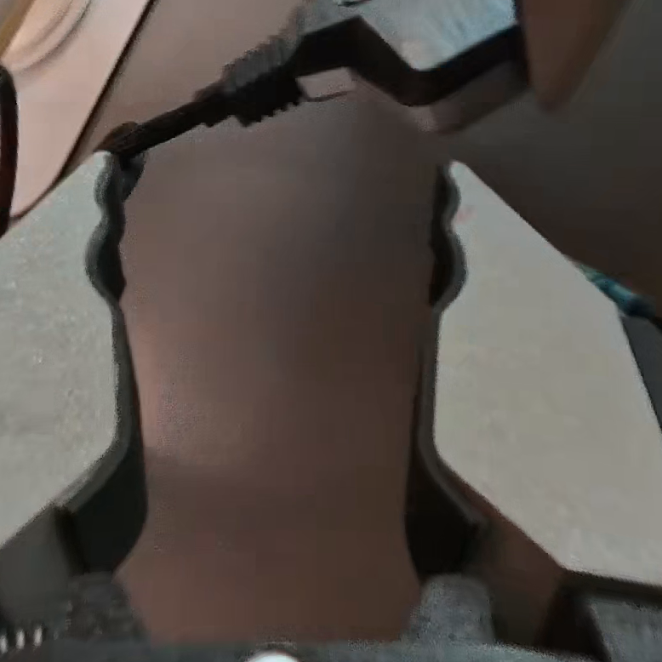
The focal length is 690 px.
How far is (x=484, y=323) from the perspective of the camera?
0.303 feet

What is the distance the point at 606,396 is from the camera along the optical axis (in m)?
0.084

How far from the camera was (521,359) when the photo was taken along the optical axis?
8.8 cm

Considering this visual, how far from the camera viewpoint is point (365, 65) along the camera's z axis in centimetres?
15.7

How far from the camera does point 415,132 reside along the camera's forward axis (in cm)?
21.6

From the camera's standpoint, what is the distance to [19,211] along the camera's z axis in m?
0.305

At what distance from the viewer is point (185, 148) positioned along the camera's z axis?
0.872 ft
